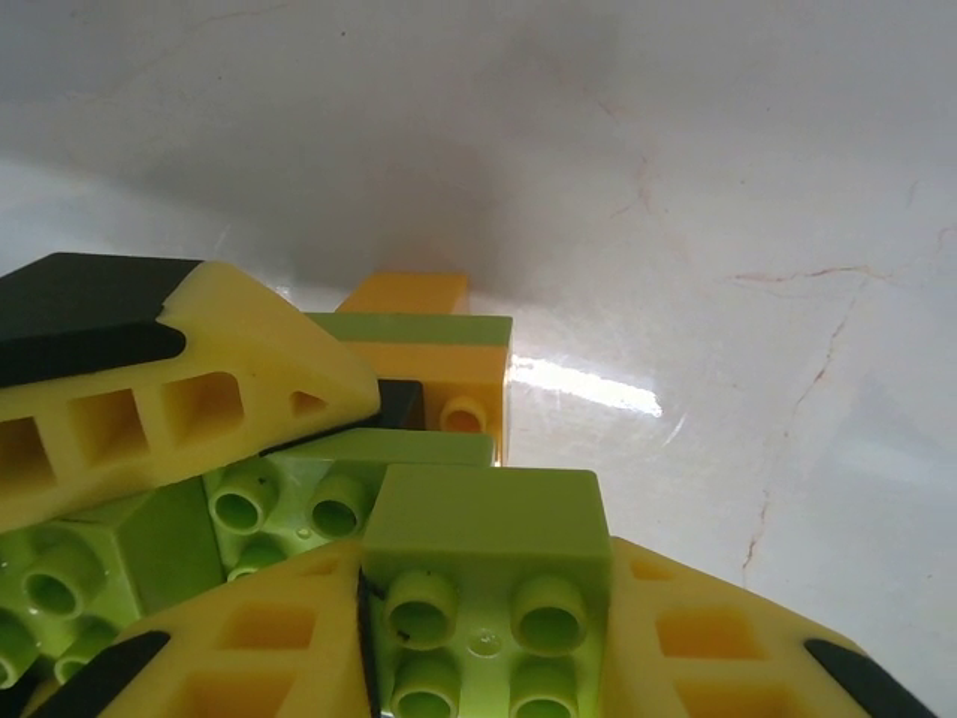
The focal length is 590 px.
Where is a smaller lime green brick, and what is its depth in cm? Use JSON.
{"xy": [464, 329], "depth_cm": 13.0}
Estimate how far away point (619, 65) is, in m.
0.15
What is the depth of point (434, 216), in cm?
17.8
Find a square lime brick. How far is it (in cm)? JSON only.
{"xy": [84, 575], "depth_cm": 8.0}
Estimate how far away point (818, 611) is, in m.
0.23
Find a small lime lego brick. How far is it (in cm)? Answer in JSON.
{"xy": [486, 561], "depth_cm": 7.0}
